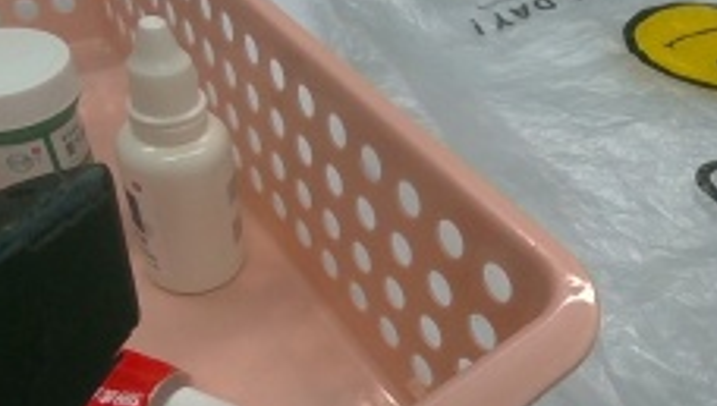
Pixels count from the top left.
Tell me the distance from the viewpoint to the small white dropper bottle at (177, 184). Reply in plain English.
Measured from the camera, the small white dropper bottle at (177, 184) is 7.5 in away.
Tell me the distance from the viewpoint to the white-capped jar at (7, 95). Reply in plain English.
Measured from the camera, the white-capped jar at (7, 95) is 8.1 in away.
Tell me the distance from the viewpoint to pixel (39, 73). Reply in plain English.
Measured from the camera, pixel (39, 73) is 8.3 in away.
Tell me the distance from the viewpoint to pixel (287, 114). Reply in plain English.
Measured from the camera, pixel (287, 114) is 7.6 in away.
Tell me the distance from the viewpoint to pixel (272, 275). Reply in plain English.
Measured from the camera, pixel (272, 275) is 8.9 in away.
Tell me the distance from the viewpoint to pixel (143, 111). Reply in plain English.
Measured from the camera, pixel (143, 111) is 7.2 in away.
